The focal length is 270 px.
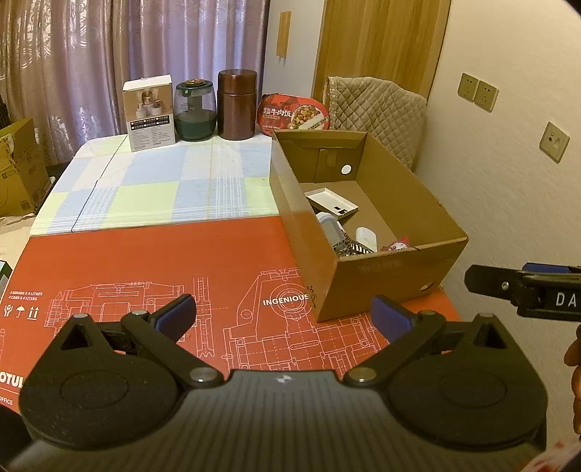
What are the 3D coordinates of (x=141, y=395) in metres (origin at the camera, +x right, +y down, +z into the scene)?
(-0.033, 0.037, 0.048)

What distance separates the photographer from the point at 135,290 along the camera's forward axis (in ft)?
1.19

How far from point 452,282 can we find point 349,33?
0.98m

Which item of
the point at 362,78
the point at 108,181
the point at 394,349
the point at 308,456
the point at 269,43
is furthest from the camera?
the point at 269,43

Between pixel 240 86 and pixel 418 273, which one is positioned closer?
pixel 418 273

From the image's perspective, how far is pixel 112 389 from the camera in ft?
0.15

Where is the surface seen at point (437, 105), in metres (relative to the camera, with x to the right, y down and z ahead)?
(0.607, -0.498, 0.866)

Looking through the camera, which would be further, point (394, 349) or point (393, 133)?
point (393, 133)

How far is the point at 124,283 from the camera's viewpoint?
36.7 centimetres

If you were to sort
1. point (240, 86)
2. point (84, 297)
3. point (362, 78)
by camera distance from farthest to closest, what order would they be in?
1. point (362, 78)
2. point (240, 86)
3. point (84, 297)

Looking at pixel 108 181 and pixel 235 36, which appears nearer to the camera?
pixel 108 181

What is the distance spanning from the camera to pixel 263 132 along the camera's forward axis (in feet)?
2.59

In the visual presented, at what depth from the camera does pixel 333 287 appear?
300 millimetres

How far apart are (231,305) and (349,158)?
0.41 meters

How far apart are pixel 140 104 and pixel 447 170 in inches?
41.39

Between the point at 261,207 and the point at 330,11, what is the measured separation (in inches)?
25.74

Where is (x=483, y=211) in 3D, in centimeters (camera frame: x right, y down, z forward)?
(68.8, -7.1, 75.1)

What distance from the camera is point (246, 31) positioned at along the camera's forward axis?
1.24m

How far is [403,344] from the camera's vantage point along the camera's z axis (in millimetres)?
72

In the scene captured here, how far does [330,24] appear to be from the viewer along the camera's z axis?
647 millimetres

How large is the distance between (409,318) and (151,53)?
5.518ft

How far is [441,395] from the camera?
0.05 meters

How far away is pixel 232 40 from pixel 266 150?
1056 millimetres
